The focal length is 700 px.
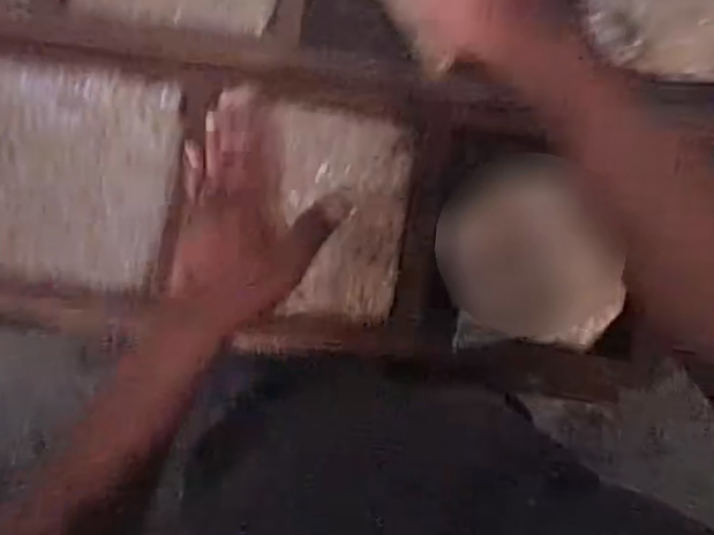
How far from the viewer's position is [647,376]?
0.585 metres

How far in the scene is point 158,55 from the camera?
1.958 feet

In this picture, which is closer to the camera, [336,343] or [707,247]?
[336,343]

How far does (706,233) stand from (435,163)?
1.090ft

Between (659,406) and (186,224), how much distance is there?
1.339 ft

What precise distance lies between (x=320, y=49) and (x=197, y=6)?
11.1 cm

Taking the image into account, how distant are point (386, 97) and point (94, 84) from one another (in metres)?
0.252

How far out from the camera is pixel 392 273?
596 mm

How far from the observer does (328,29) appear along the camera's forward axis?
24.13 inches

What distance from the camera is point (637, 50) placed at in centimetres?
63.8

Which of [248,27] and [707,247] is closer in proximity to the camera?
[248,27]

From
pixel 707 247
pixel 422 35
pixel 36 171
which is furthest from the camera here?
pixel 707 247

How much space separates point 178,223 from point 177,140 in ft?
0.240

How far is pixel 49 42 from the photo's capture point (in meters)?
0.594

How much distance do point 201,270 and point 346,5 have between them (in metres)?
0.274

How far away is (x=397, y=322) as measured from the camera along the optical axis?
0.588 m

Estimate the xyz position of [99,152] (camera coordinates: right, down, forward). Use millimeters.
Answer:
(-220, -98, 592)

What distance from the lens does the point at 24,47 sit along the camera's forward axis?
0.591 metres

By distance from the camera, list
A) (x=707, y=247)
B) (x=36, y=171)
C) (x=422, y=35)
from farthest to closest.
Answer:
(x=707, y=247) → (x=36, y=171) → (x=422, y=35)

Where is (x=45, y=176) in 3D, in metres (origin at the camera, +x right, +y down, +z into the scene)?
(-0.266, -0.077, 0.590)

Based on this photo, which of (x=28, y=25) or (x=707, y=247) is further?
(x=707, y=247)

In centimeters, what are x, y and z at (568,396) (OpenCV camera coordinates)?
(17.2, 10.6, 57.9)

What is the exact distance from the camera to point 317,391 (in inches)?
22.06
